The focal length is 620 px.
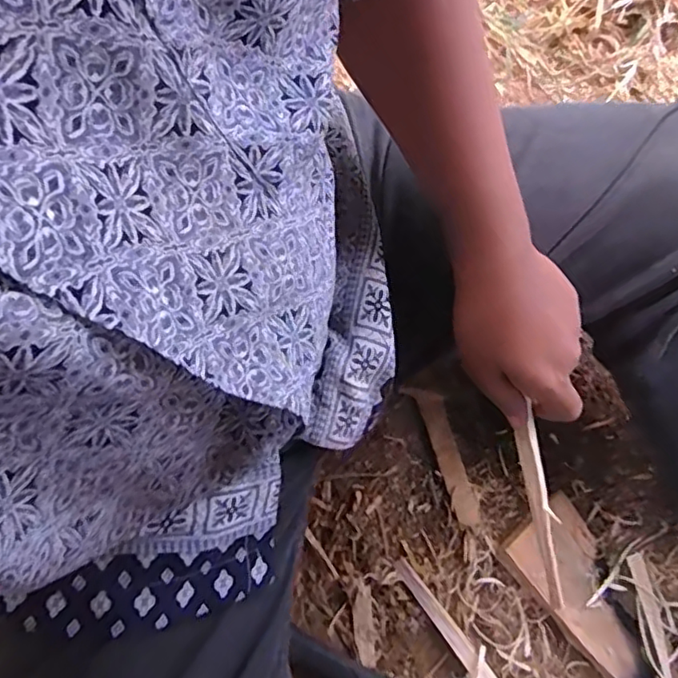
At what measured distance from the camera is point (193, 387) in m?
0.27

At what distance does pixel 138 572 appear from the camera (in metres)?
0.36

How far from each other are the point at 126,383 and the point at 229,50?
134mm

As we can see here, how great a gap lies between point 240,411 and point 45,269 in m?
0.12

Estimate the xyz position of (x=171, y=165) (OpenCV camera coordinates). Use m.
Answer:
(-0.063, -0.065, 0.235)

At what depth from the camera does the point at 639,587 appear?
61.5 centimetres

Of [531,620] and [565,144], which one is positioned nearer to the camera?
[565,144]

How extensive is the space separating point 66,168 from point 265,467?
0.744ft

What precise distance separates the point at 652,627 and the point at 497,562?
17.4 cm

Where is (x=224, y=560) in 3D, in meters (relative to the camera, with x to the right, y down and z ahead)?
(-0.070, 0.136, 0.390)

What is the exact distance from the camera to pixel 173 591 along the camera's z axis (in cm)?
37.2

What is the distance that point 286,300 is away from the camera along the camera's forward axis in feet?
0.94

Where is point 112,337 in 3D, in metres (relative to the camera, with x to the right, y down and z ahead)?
(-0.078, -0.001, 0.219)

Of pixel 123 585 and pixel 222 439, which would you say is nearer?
pixel 222 439

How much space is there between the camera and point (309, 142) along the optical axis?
0.927 ft

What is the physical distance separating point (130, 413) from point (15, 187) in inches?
3.98

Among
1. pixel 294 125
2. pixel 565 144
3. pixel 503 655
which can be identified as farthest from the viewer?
pixel 503 655

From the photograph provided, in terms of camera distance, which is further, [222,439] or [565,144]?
[565,144]

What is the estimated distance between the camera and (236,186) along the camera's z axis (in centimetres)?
25.9

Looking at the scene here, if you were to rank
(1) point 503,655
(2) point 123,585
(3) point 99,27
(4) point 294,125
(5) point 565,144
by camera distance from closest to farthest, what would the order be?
1. (3) point 99,27
2. (4) point 294,125
3. (2) point 123,585
4. (5) point 565,144
5. (1) point 503,655

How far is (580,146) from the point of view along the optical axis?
0.43 meters

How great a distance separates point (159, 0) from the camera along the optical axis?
201 millimetres
